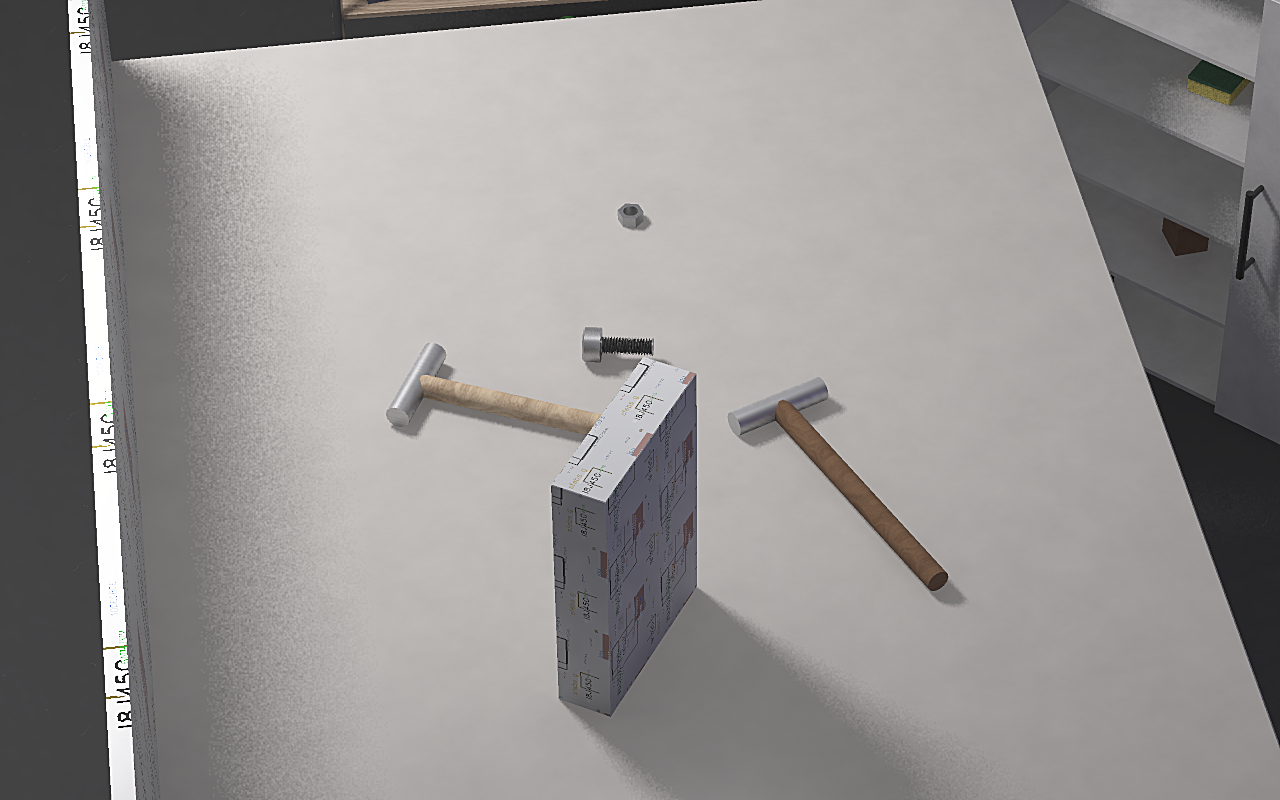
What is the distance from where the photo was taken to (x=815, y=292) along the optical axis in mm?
4254

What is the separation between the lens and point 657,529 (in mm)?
3748

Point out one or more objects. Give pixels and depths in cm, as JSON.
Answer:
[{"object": "bolt", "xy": [611, 345], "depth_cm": 415.7}, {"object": "nut", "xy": [630, 215], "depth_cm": 435.6}]

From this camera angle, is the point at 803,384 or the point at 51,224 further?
the point at 51,224

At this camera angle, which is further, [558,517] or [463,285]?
[463,285]

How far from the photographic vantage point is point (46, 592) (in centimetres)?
503.5

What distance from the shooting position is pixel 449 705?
12.461 feet

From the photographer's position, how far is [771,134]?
4462 mm

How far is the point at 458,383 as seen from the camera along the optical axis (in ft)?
13.490

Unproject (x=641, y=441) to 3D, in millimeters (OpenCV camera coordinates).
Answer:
(1, 39, 3648)

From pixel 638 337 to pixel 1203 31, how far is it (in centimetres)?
113.6

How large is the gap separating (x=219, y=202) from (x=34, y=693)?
2.775 feet

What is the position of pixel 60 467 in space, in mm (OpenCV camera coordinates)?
(-786, 92, 5211)

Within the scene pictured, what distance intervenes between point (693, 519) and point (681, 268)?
0.518m

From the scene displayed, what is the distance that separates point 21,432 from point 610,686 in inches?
68.20

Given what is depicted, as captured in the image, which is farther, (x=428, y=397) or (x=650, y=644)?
(x=428, y=397)

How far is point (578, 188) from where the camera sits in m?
4.393

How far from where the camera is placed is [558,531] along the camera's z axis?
3.642m
